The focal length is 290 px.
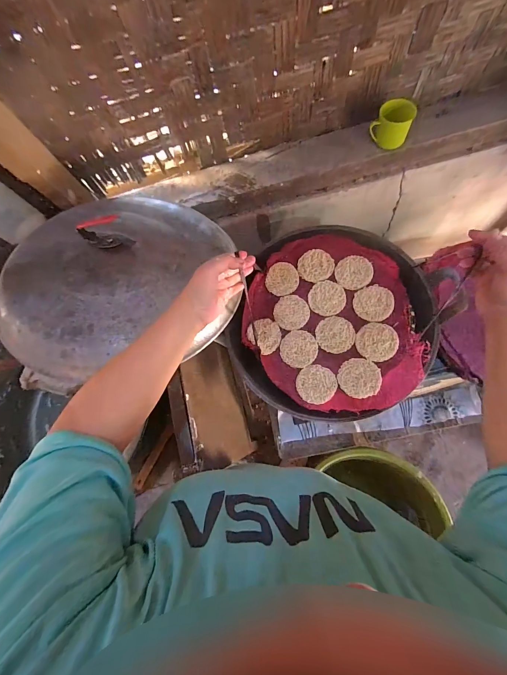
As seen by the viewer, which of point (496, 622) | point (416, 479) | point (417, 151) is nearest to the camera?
point (496, 622)

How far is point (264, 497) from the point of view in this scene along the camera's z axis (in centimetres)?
32.2

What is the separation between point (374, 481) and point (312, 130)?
1.170 metres

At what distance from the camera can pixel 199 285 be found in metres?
0.361

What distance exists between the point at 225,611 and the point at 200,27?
782mm

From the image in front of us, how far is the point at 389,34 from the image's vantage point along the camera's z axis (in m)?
0.542

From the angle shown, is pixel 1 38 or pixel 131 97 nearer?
pixel 1 38

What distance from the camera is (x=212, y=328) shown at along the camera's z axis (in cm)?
51.1

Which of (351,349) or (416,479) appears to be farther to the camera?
(416,479)

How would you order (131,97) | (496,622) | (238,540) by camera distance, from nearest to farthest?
(496,622) → (238,540) → (131,97)

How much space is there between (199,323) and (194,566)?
0.249 m

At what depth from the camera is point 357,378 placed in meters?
0.571

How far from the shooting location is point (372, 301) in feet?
1.995

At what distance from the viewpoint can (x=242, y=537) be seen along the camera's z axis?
0.866 ft

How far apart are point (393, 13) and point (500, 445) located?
75.4 cm

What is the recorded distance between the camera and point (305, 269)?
0.662 m

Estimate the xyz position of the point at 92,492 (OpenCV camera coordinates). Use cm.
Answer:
(-13.2, 12.7, 24.3)

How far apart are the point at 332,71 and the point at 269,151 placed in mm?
205

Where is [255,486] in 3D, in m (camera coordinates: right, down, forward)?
(0.003, 0.175, 0.342)

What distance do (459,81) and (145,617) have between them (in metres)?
1.076

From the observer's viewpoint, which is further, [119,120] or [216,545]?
[119,120]

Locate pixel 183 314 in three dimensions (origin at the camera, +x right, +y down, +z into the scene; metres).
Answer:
(-0.087, -0.031, 0.361)

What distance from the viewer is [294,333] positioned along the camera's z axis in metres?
0.630
